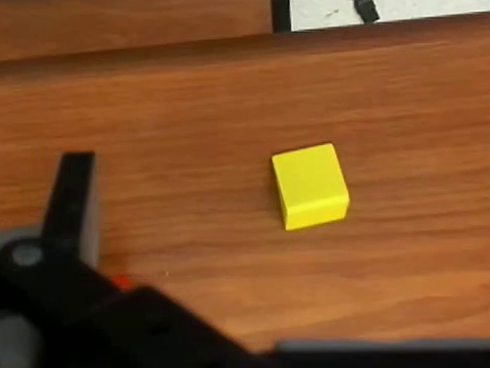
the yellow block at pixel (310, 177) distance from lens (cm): 34.8
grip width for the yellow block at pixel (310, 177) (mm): 31
